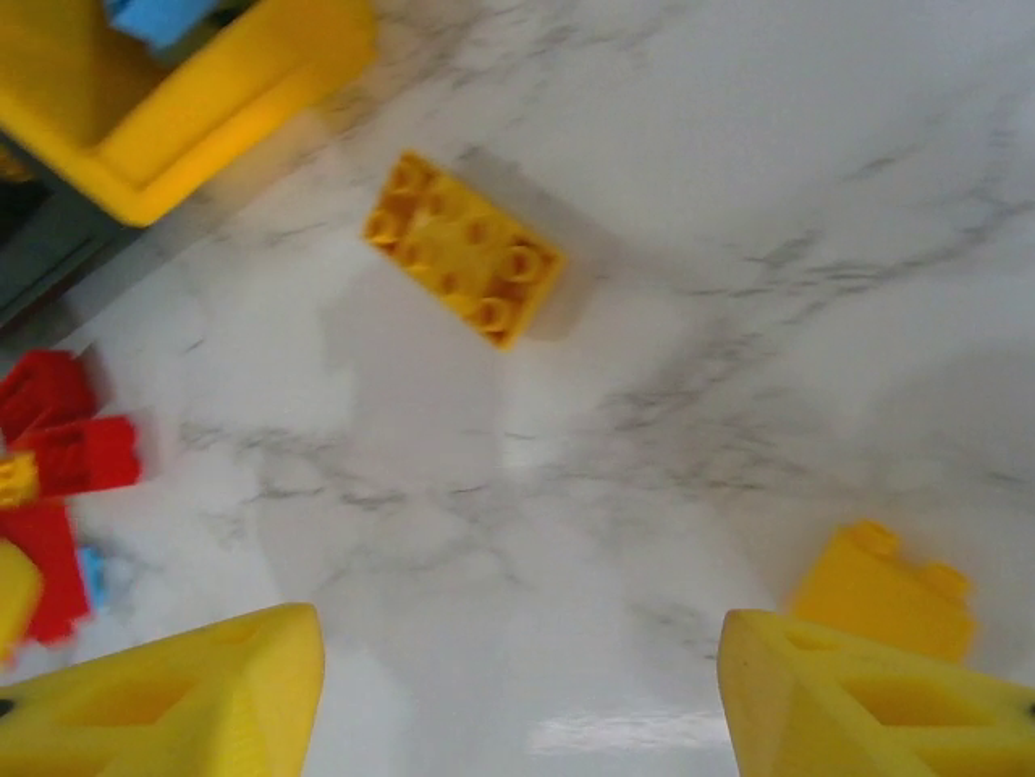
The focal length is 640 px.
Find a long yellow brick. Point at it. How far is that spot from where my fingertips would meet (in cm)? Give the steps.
Where the fingertips would meet: at (521, 639), depth ≈ 9.3 cm
Long yellow brick: at (464, 248), depth ≈ 18.0 cm
Ahead = object depth − fingertip depth = 18.0 − 9.3 = 8.7 cm
Right of the fingertips ≈ -1.5 cm
Down from the fingertips ≈ -7.7 cm
Total distance = √(ahead² + right² + down²) = √(8.7² + (-1.5)² + (-7.7)²) = 11.7 cm
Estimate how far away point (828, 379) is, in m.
0.156
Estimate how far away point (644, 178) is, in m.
0.175
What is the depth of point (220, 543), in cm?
26.8
